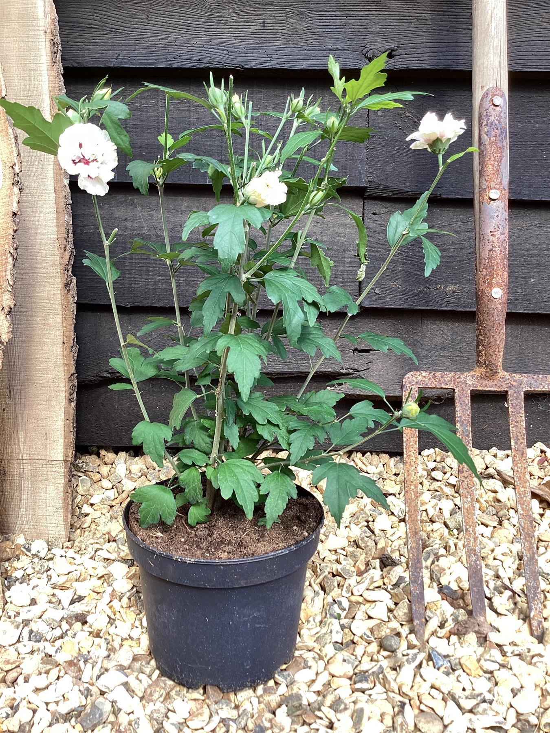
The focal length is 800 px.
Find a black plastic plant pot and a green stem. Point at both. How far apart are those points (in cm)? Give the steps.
Black plastic plant pot: pixel (223, 611), depth: about 86.5 cm
Green stem: pixel (118, 322), depth: about 88.8 cm
Gap in the image plane: about 33.5 cm
Depth gap = 88.8 - 86.5 = 2.3 cm
Total distance = sqrt(gap in the image plane^2 + depth gap^2) = sqrt(33.5^2 + 2.3^2) = 33.6 cm
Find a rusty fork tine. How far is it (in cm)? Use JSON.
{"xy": [414, 527], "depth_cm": 100.7}
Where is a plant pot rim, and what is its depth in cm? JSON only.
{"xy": [225, 560], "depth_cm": 84.1}
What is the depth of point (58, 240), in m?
1.09
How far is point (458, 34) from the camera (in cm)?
114.1
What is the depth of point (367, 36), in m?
1.15
